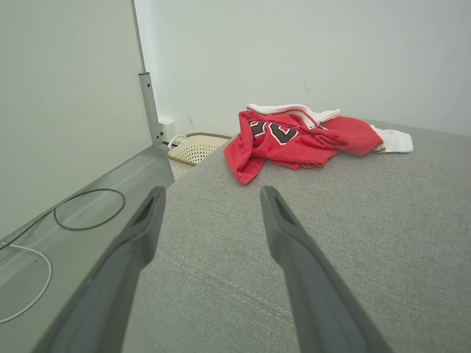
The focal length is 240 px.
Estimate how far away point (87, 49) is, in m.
0.691
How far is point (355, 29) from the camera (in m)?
0.546
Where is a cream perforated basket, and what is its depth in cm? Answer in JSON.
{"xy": [200, 143], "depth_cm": 92.7}
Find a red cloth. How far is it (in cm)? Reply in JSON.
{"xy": [298, 146], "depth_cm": 31.6}
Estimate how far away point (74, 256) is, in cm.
63.0
